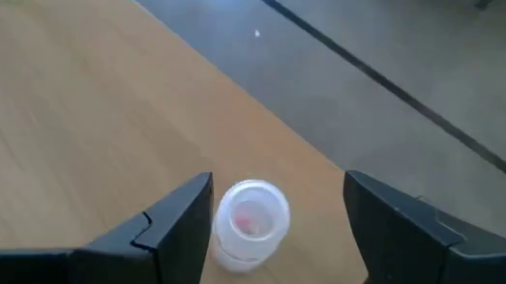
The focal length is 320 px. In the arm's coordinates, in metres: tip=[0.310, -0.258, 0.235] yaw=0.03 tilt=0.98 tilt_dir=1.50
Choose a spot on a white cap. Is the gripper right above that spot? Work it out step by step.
White cap: at (253, 215)
Going straight down, the gripper lands at: (266, 219)
Offset right in the image ≈ -0.006 m
Offset up in the image ≈ 0.001 m
Image right, in the arm's axes = (cos(yaw), sin(yaw)) = (cos(0.03), sin(0.03)) = (1.000, 0.030)
Image up, in the arm's axes = (-sin(yaw), cos(yaw)) = (-0.030, 1.000)
Move = offset right × image right + offset up × image up = -0.006 × (1.000, 0.030) + 0.001 × (-0.030, 1.000) = (-0.006, 0.001) m
Target = tip + move = (0.310, -0.258) + (-0.006, 0.001) = (0.304, -0.257) m
Length of the move = √((-0.006)² + 0.001²) = 0.006 m
Lined up (within 0.02 m)? 0.006 < 0.02, so yes
